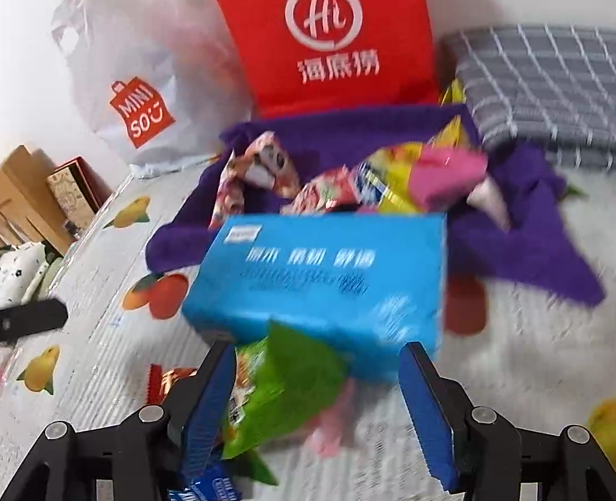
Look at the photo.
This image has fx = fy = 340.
Estimate depth: the surface at (x=574, y=232).
A: 10 cm B: 22 cm
-> B
The surface at (x=147, y=70) — depth?
A: 35 cm B: 22 cm
-> A
Pick the nearer of the surface at (x=82, y=166) and the surface at (x=470, y=374).
A: the surface at (x=82, y=166) B: the surface at (x=470, y=374)
-> B
For this photo, is the surface at (x=36, y=153) or the surface at (x=446, y=151) closer to the camera?
A: the surface at (x=446, y=151) B: the surface at (x=36, y=153)
-> A
I'm wondering how far the surface at (x=470, y=374) is from the surface at (x=82, y=166).
A: 91 cm B: 193 cm C: 20 cm D: 42 cm
-> A
What depth would a depth sensor at the camera report for the surface at (x=553, y=489)?
A: 8 cm B: 13 cm C: 5 cm D: 22 cm
-> C
